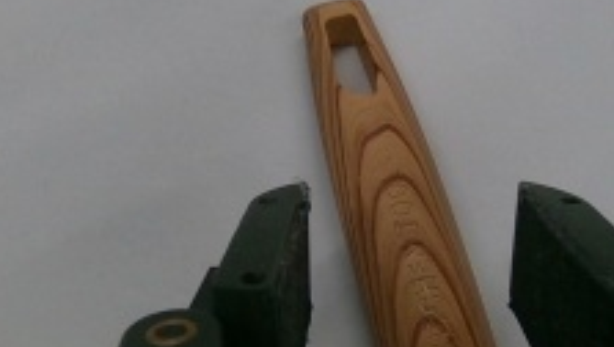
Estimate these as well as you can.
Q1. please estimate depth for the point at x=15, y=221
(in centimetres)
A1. About 13.8 centimetres.

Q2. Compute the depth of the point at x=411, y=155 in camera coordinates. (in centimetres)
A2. About 11.9 centimetres.

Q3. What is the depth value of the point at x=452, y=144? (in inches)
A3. About 5.4 inches.

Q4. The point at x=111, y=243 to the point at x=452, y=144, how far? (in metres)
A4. About 0.080 metres.

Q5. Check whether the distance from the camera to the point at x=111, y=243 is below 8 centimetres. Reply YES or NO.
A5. NO.

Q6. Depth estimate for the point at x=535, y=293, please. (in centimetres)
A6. About 9.0 centimetres.

